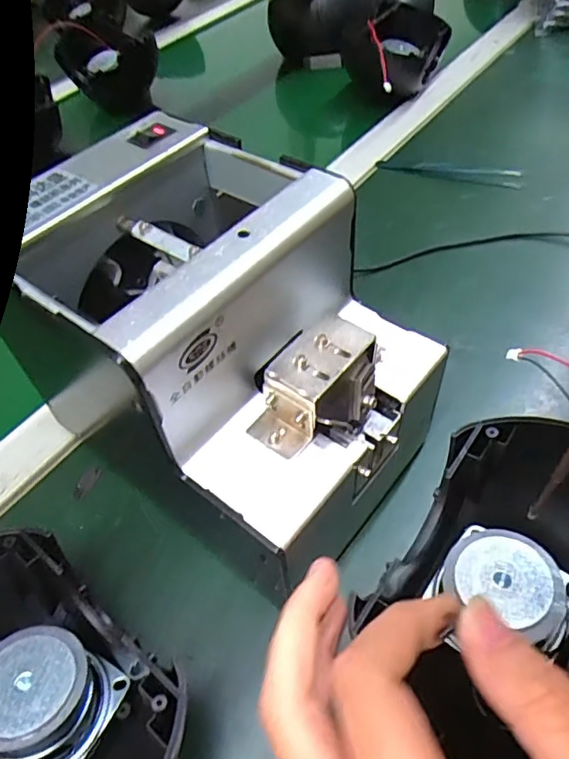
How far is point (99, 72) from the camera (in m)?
0.614
